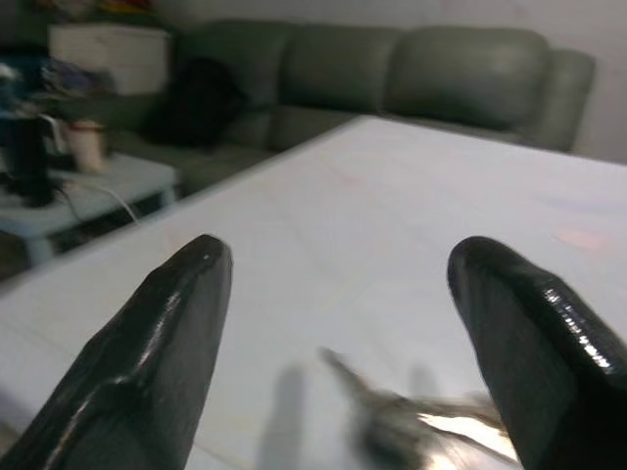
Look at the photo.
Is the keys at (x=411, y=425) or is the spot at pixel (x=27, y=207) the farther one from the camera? the spot at pixel (x=27, y=207)
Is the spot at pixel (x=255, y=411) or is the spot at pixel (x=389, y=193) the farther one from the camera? the spot at pixel (x=389, y=193)
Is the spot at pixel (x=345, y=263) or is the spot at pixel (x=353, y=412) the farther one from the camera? the spot at pixel (x=345, y=263)
